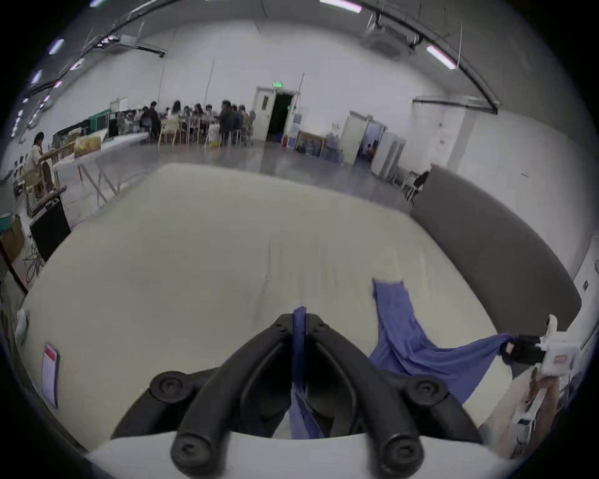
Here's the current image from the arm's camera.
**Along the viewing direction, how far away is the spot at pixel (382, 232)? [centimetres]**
~88.7 cm

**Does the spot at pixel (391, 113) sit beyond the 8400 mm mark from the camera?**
Nope

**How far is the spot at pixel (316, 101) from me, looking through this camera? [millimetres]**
~5192 mm

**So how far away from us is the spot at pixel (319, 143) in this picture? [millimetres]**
~5751 mm

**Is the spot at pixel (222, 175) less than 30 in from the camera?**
Nope

